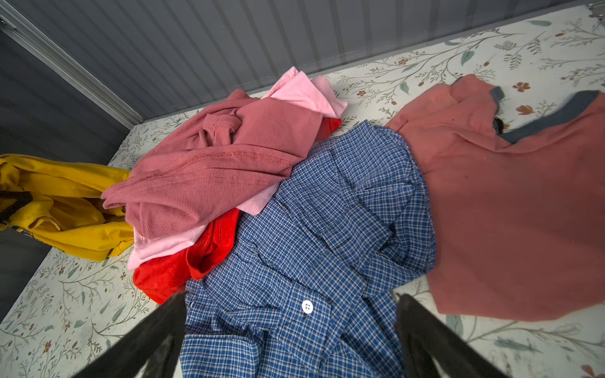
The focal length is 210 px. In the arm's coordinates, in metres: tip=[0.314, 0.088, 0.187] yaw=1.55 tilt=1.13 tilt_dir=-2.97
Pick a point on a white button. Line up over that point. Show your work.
White button: at (307, 306)
Spot straight below the gripper: (349, 328)
Error right in the picture ≈ -0.039 m
Error up in the picture ≈ 0.019 m
Picture right, in the arm's axes = (cos(yaw), sin(yaw)) = (cos(1.55), sin(1.55)) = (0.021, 1.000)
Picture up, in the arm's axes = (-sin(yaw), cos(yaw)) = (-1.000, 0.021)
Move = error right × picture right + error up × picture up = -0.039 × (0.021, 1.000) + 0.019 × (-1.000, 0.021) = (-0.020, -0.039) m
Goal = tip + move = (0.314, 0.088) + (-0.020, -0.039) = (0.294, 0.049) m
Length of the move = √((-0.020)² + (-0.039)²) = 0.044 m
Lined up already (within 0.02 m)? 0.044 ≥ 0.02, so no
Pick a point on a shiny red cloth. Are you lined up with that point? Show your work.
Shiny red cloth: at (160, 277)
Spot straight below the gripper: (349, 328)
Error right in the picture ≈ -0.225 m
Error up in the picture ≈ 0.056 m
Picture right, in the arm's axes = (cos(yaw), sin(yaw)) = (cos(1.55), sin(1.55)) = (0.021, 1.000)
Picture up, in the arm's axes = (-sin(yaw), cos(yaw)) = (-1.000, 0.021)
Move = error right × picture right + error up × picture up = -0.225 × (0.021, 1.000) + 0.056 × (-1.000, 0.021) = (-0.061, -0.224) m
Goal = tip + move = (0.314, 0.088) + (-0.061, -0.224) = (0.253, -0.136) m
Length of the move = √((-0.061)² + (-0.224)²) = 0.232 m
Lined up (within 0.02 m)? 0.232 ≥ 0.02, so no
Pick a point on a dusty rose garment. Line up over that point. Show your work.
Dusty rose garment: at (200, 174)
Spot straight below the gripper: (349, 328)
Error right in the picture ≈ -0.140 m
Error up in the picture ≈ 0.151 m
Picture right, in the arm's axes = (cos(yaw), sin(yaw)) = (cos(1.55), sin(1.55)) = (0.021, 1.000)
Picture up, in the arm's axes = (-sin(yaw), cos(yaw)) = (-1.000, 0.021)
Move = error right × picture right + error up × picture up = -0.140 × (0.021, 1.000) + 0.151 × (-1.000, 0.021) = (-0.154, -0.137) m
Goal = tip + move = (0.314, 0.088) + (-0.154, -0.137) = (0.160, -0.049) m
Length of the move = √((-0.154)² + (-0.137)²) = 0.206 m
Lined up already (within 0.02 m)? 0.206 ≥ 0.02, so no
